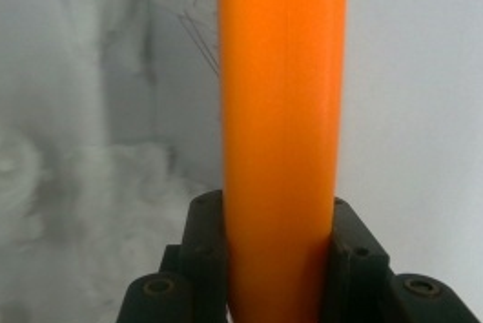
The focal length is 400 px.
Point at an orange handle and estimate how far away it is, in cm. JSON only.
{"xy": [281, 17], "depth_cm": 6.7}
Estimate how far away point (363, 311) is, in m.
0.08
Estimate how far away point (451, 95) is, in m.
0.17
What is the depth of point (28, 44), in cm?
12.2
